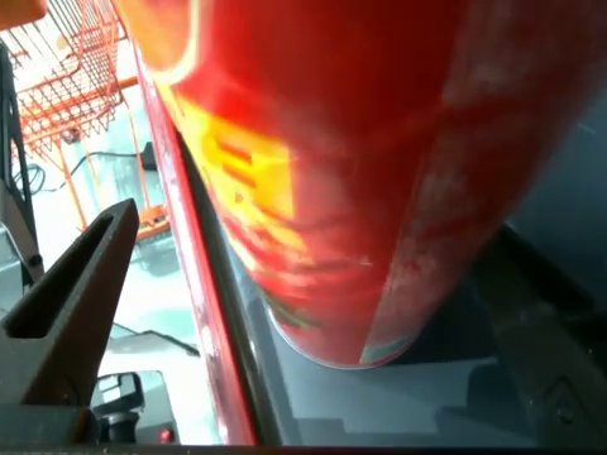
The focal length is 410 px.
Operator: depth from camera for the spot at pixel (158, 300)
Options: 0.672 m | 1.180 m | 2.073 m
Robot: 1.180 m
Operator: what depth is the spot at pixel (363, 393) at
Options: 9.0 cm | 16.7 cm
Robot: 16.7 cm
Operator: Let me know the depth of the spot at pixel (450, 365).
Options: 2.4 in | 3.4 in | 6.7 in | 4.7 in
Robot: 6.7 in
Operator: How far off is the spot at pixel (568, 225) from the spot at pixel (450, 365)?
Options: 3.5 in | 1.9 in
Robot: 3.5 in
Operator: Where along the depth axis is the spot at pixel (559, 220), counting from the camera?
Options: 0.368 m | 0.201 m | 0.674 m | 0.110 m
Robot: 0.201 m
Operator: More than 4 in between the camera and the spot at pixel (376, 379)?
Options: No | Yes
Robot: Yes
